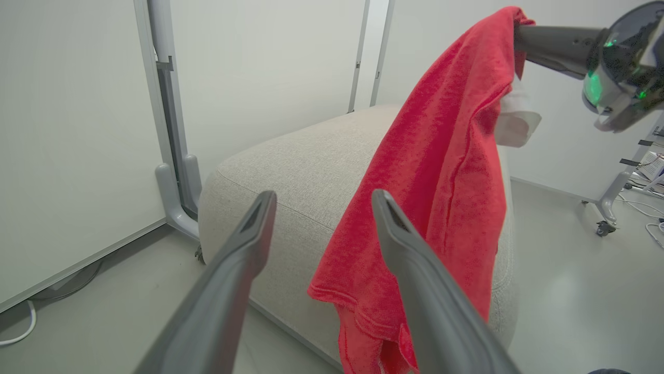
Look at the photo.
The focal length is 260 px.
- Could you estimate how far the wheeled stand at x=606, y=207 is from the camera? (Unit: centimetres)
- around 107.0 cm
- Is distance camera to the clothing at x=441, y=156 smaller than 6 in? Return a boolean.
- false
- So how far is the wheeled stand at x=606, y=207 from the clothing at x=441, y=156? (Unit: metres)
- around 1.444 m
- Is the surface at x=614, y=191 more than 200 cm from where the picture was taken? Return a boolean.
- false
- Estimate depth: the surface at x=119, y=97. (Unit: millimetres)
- around 527 mm
